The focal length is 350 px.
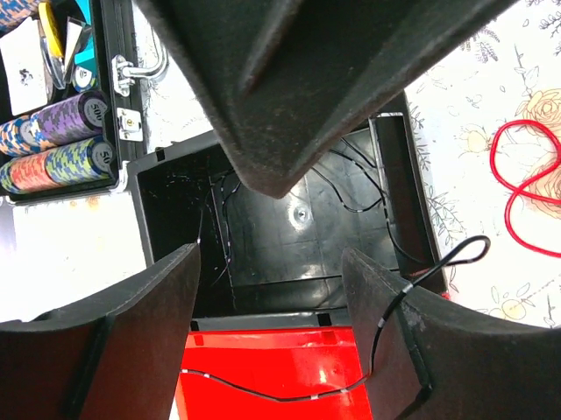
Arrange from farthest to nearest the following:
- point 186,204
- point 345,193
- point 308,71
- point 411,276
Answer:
point 186,204 > point 345,193 > point 411,276 > point 308,71

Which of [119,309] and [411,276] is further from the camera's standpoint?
[411,276]

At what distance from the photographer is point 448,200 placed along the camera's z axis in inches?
8.47

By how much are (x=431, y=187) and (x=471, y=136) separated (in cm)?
3.7

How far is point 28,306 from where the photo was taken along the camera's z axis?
1.531 ft

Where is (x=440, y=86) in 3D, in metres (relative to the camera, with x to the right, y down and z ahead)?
(0.104, -0.079, 0.212)

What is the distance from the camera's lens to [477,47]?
0.661 feet

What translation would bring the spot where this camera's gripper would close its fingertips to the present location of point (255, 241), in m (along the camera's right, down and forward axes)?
(-0.013, 0.005, 0.131)

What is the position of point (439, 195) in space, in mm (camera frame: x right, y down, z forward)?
(105, -11, 217)

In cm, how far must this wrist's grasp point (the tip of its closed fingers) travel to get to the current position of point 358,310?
4.5

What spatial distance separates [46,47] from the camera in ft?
1.17

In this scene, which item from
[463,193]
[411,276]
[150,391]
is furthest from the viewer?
[463,193]

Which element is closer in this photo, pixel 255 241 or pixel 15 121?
pixel 255 241

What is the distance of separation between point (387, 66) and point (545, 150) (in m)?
0.18

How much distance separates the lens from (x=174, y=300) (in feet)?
0.37

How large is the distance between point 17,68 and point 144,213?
294 mm

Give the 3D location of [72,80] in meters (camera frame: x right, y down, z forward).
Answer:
(-0.209, -0.139, 0.354)

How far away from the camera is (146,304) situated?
0.292 ft

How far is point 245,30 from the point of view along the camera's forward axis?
6.1cm

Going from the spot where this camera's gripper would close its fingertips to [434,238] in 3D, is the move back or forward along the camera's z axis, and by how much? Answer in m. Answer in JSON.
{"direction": "forward", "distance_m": 0.042}

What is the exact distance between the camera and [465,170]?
0.688ft

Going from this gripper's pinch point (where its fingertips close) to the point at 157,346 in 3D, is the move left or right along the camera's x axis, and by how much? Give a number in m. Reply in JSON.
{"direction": "left", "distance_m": 0.032}

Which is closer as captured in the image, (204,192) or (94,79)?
(204,192)

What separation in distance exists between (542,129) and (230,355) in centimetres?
25.5

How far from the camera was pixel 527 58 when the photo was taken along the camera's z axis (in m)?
0.19

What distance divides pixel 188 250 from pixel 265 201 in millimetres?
144
